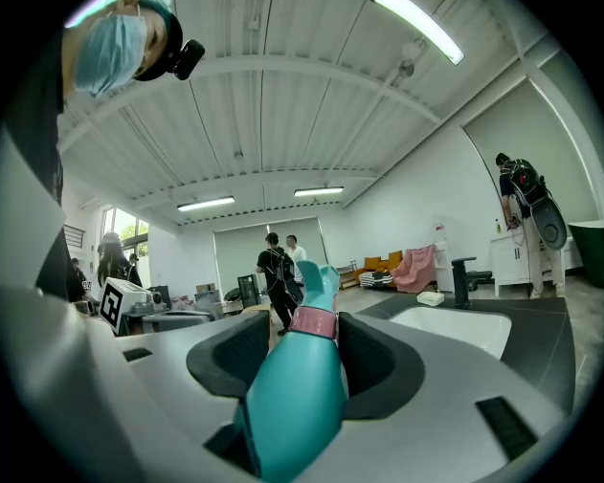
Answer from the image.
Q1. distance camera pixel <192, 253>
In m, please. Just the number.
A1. 3.924

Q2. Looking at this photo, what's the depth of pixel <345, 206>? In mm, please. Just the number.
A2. 5111

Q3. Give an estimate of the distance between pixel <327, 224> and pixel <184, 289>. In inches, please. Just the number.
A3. 206.2

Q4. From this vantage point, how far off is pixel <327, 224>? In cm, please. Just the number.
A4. 507.3

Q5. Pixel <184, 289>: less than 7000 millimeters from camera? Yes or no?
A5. yes

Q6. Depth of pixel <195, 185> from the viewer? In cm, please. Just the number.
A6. 235.2

